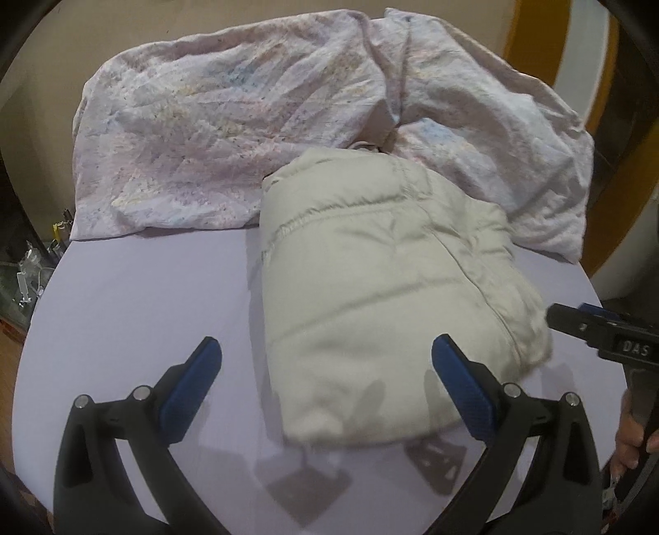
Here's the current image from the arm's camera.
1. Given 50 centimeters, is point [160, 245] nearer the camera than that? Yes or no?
Yes.
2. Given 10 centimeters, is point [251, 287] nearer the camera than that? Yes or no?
No.
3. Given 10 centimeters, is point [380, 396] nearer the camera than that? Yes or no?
No.
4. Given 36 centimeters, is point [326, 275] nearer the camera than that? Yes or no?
Yes.
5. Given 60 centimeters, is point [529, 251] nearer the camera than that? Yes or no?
Yes.
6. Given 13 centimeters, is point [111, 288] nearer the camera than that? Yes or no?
No.
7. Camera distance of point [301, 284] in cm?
18.3 centimeters.
